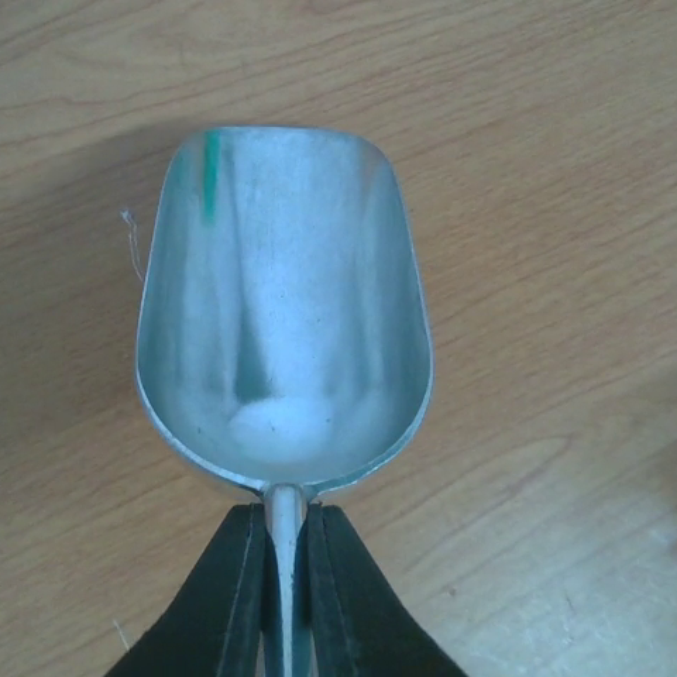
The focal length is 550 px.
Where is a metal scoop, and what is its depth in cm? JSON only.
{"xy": [284, 358], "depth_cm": 11.5}
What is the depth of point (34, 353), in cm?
16.1
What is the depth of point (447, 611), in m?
0.164
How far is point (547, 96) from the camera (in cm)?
19.0
